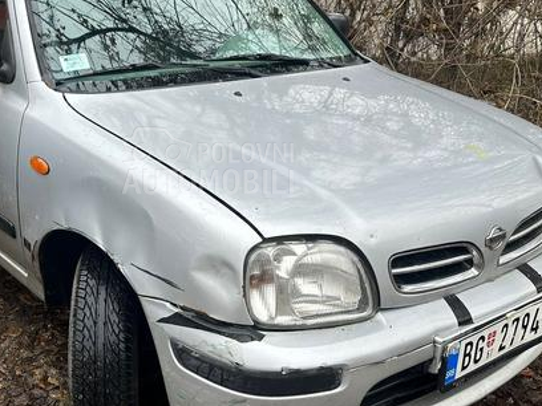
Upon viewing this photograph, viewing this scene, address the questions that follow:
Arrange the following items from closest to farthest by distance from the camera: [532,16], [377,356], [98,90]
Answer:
1. [377,356]
2. [98,90]
3. [532,16]

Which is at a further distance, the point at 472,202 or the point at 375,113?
the point at 375,113

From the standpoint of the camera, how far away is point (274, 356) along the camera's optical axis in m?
1.81

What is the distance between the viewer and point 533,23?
5226mm

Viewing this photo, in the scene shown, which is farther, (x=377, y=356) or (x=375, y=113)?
(x=375, y=113)

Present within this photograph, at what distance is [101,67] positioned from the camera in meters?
2.48

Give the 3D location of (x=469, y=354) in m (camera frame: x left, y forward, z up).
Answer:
(-0.53, 2.06, -0.40)

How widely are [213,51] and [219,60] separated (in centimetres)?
5

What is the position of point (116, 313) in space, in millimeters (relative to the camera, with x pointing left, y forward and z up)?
(443, 2103, -316)

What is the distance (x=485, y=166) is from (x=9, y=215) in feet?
5.20

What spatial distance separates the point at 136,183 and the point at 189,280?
0.31 meters

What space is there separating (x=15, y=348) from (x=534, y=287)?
195 centimetres

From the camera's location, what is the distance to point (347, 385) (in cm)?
186

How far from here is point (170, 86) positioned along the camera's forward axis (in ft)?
8.08

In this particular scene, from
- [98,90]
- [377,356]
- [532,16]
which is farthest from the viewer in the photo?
[532,16]

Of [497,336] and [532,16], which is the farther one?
[532,16]

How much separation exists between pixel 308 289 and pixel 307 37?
1.53 metres

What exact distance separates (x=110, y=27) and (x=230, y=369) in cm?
138

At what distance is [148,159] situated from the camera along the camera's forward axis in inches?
79.6

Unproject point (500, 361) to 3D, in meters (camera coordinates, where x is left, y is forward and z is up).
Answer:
(-0.67, 2.28, -0.46)

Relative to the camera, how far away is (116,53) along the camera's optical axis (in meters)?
2.54

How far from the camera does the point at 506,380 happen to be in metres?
2.30

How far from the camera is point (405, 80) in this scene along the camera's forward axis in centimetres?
305
